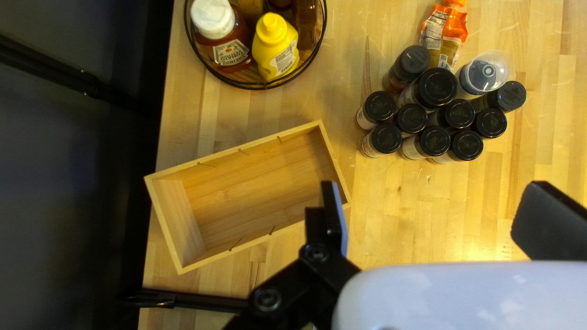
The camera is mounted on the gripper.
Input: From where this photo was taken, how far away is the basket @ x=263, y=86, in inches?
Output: 22.4
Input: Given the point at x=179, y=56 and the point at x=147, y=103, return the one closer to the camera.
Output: point at x=179, y=56
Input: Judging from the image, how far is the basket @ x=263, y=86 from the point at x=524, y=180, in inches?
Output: 19.0
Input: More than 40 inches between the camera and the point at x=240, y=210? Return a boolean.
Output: false
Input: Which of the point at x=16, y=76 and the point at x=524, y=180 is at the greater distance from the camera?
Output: point at x=524, y=180
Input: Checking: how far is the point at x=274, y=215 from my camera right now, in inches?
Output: 22.3
